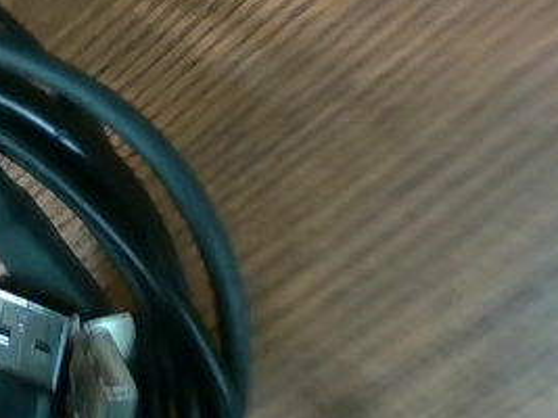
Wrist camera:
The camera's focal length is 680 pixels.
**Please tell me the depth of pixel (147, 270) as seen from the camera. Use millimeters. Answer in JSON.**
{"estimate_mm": 101}

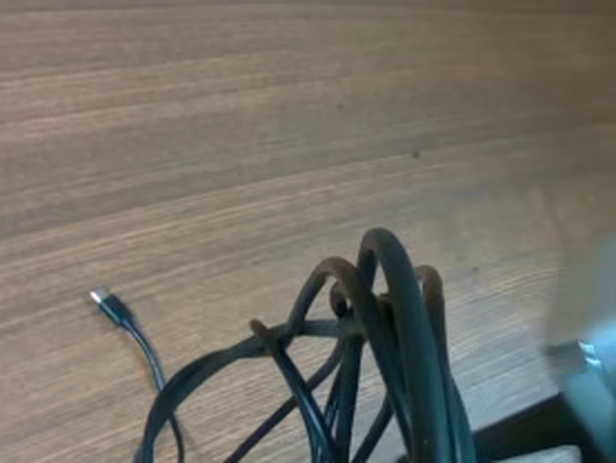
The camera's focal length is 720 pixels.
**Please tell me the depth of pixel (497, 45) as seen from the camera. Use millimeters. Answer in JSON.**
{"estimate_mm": 612}

